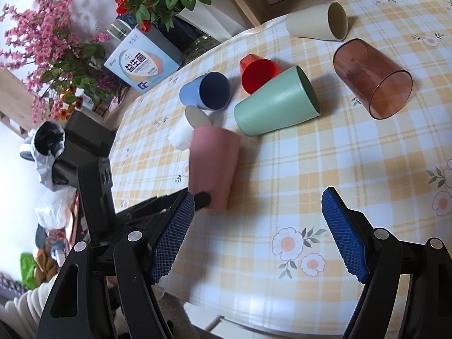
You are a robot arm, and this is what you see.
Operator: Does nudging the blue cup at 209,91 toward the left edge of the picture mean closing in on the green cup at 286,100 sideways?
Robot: No
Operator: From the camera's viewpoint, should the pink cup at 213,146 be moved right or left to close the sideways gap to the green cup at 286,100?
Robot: Right
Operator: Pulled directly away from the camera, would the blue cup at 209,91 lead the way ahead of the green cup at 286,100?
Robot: Yes
